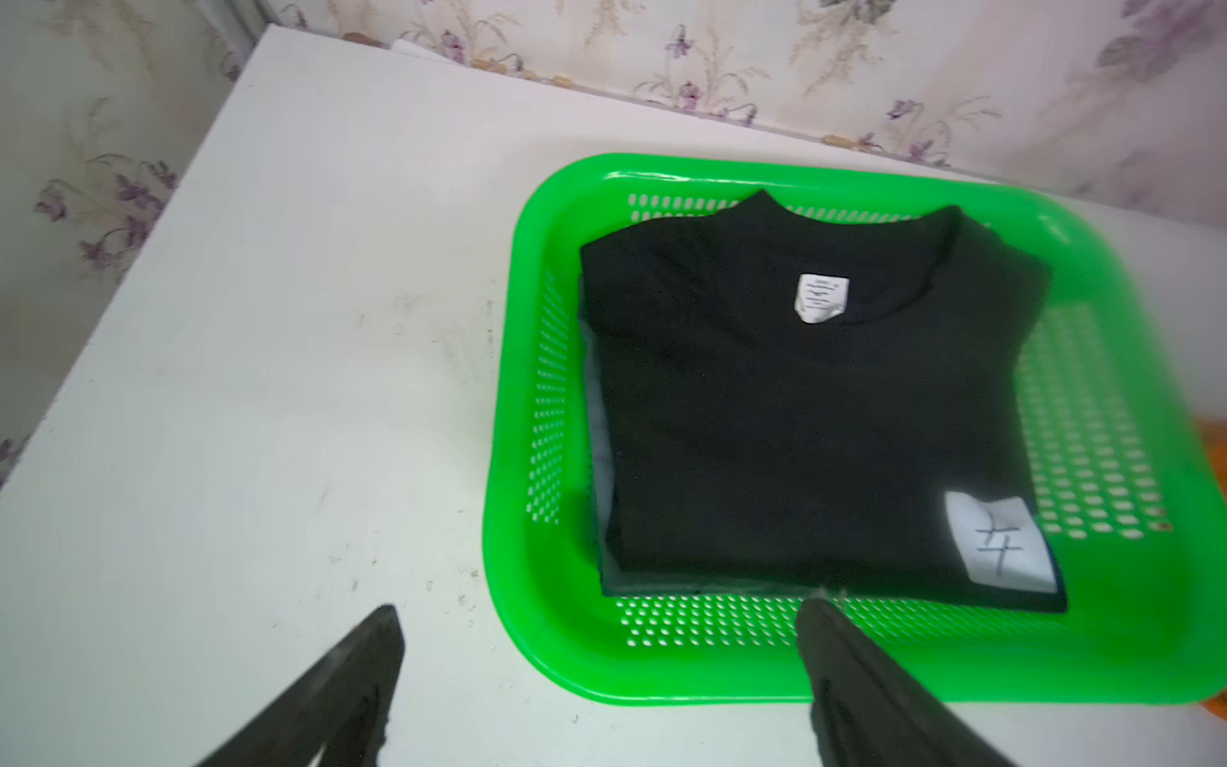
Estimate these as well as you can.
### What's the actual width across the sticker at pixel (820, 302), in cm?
3.3 centimetres

